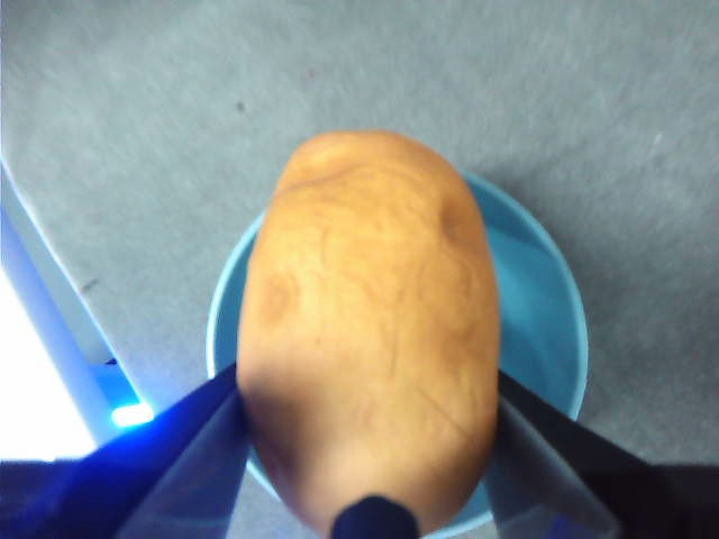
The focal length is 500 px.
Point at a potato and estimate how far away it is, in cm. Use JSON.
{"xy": [371, 326], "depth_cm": 8.4}
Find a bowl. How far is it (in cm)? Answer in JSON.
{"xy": [539, 292], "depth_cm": 17.3}
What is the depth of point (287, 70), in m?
0.236
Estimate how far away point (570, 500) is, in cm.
7.8
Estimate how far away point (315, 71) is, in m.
0.234
